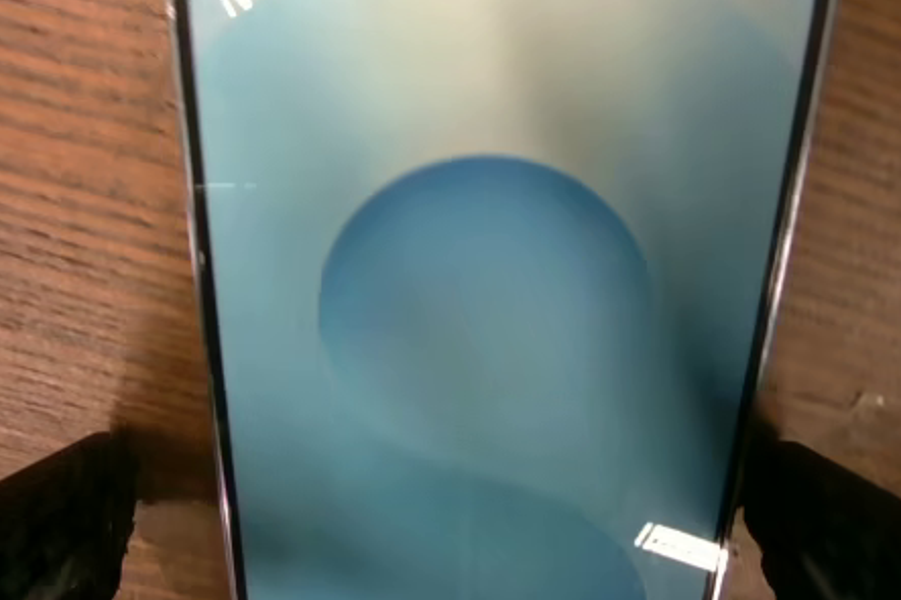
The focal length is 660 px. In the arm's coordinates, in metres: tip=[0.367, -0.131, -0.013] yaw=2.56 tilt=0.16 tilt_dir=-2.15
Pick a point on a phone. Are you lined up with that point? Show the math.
Phone: at (499, 84)
Where the gripper would land: (445, 471)
Offset right in the picture ≈ 0.006 m
Offset up in the picture ≈ 0.055 m
Picture right, in the arm's axes = (cos(yaw), sin(yaw)) = (cos(2.56), sin(2.56)) = (-0.836, 0.549)
Picture up, in the arm's axes = (-sin(yaw), cos(yaw)) = (-0.549, -0.836)
Move = offset right × picture right + offset up × picture up = 0.006 × (-0.836, 0.549) + 0.055 × (-0.549, -0.836) = (-0.035, -0.043) m
New position = tip + move = (0.367, -0.131) + (-0.035, -0.043) = (0.332, -0.174) m
Distance to move = √((-0.035)² + (-0.043)²) = 0.055 m
Lined up (within 0.02 m)? 0.055 ≥ 0.02, so no
